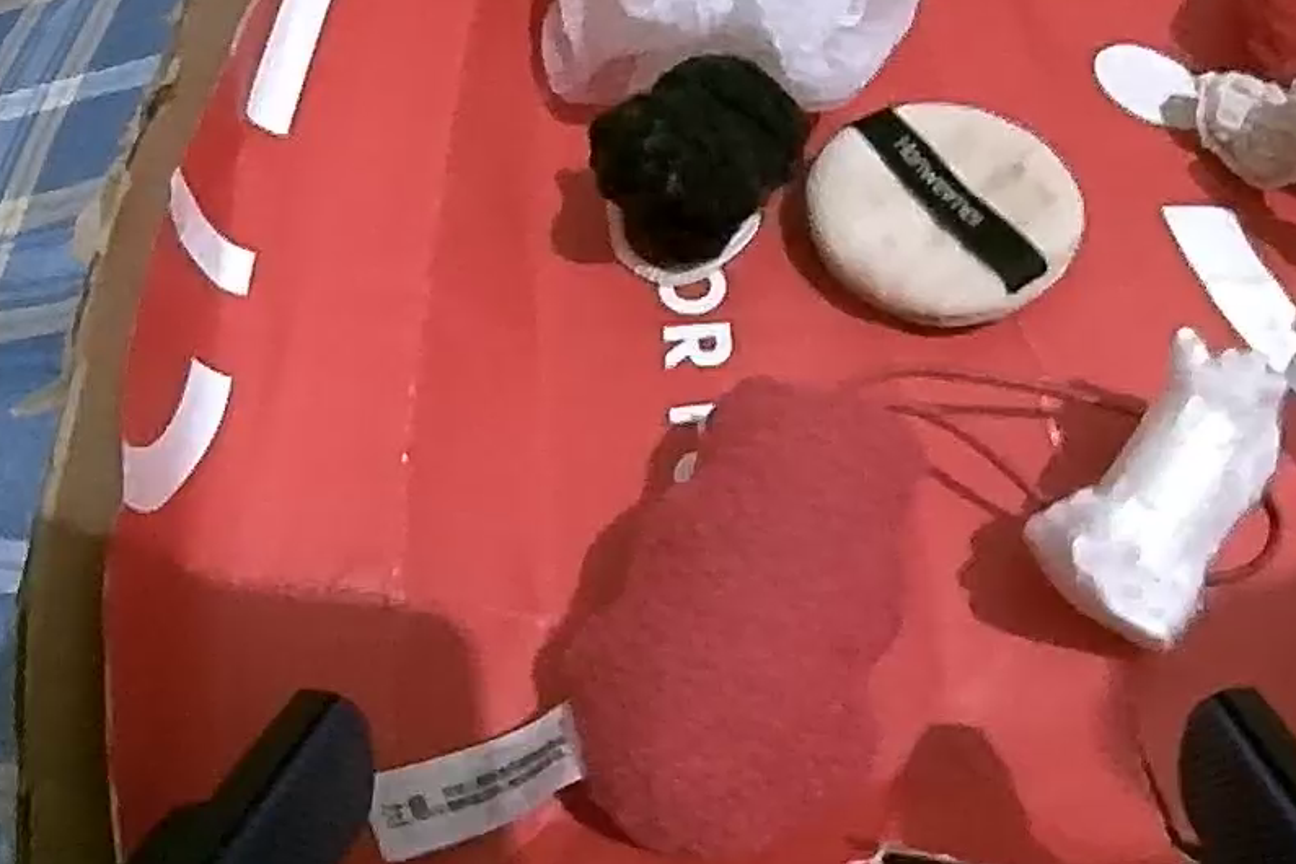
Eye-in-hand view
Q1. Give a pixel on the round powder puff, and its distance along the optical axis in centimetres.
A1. (947,233), 18.4 centimeters

